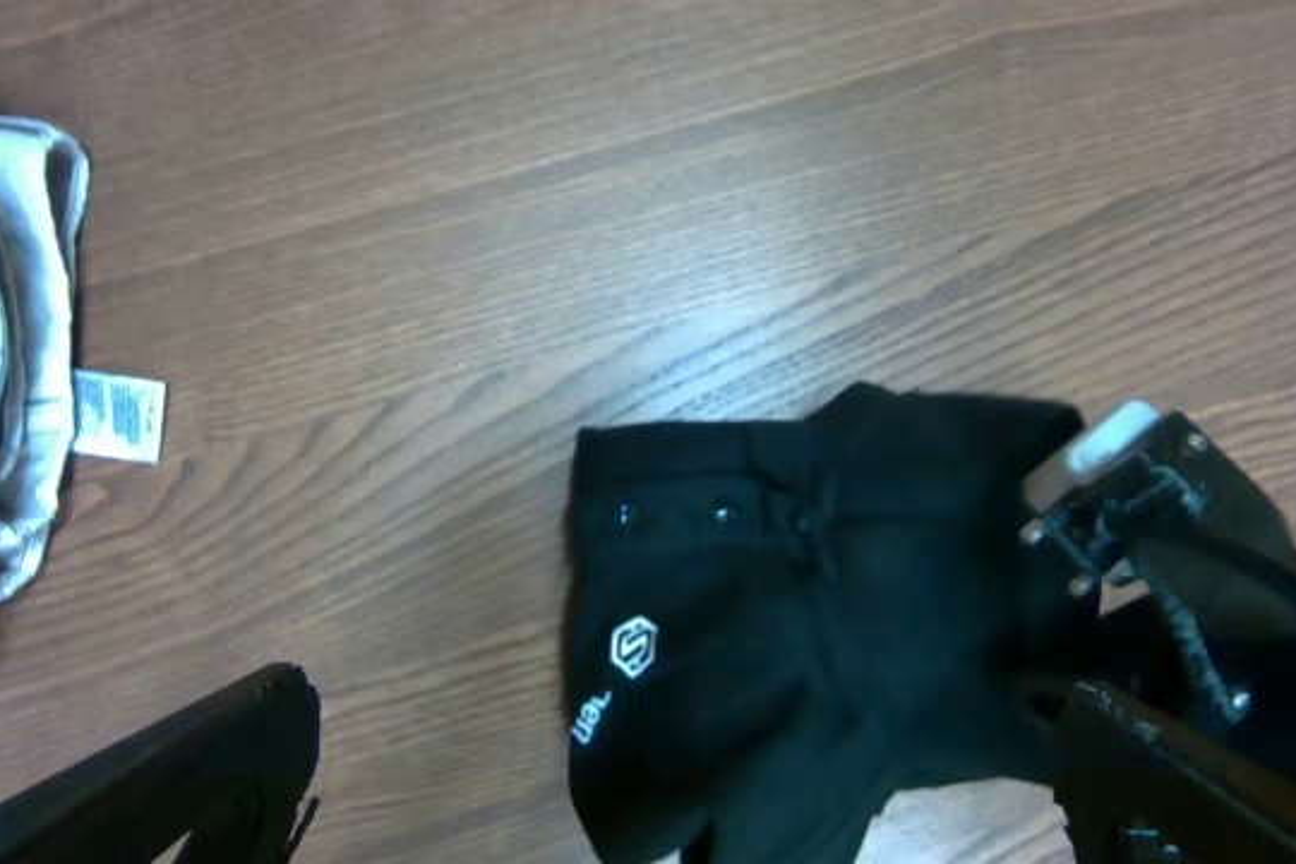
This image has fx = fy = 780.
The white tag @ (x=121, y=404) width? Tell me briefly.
Something like 3.7 cm.
